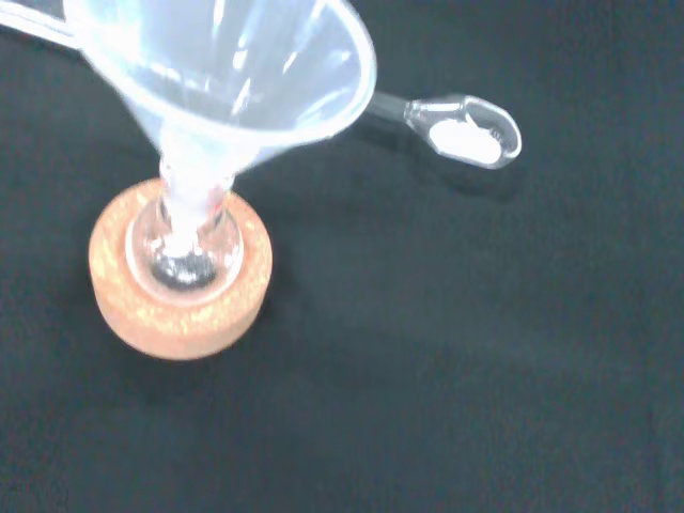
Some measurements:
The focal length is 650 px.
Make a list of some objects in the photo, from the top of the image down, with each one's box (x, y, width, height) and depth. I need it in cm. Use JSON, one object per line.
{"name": "clear spoon", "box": [0, 0, 522, 169], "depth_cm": 39.4}
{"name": "white powder", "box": [429, 116, 73, 49], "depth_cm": 39.3}
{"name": "glass round-bottom flask", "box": [125, 160, 119, 147], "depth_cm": 27.2}
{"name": "round cork ring", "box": [89, 178, 184, 182], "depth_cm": 27.5}

